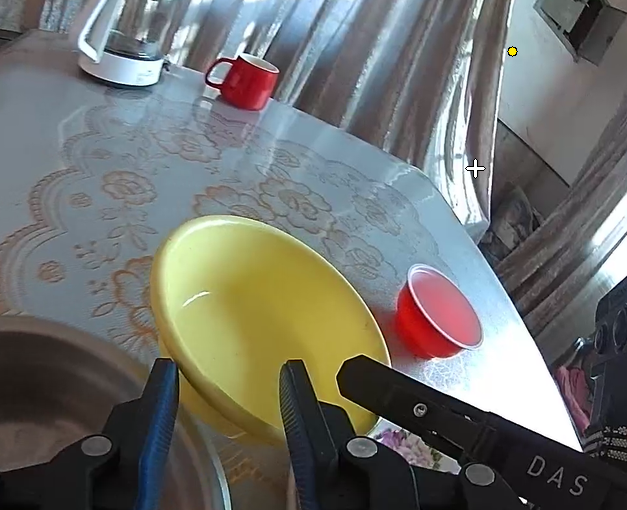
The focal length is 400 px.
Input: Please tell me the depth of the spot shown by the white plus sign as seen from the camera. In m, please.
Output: Roughly 2.00 m
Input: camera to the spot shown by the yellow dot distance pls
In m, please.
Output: Roughly 2.00 m
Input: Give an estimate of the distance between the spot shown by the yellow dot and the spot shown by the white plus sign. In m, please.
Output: Roughly 0.85 m
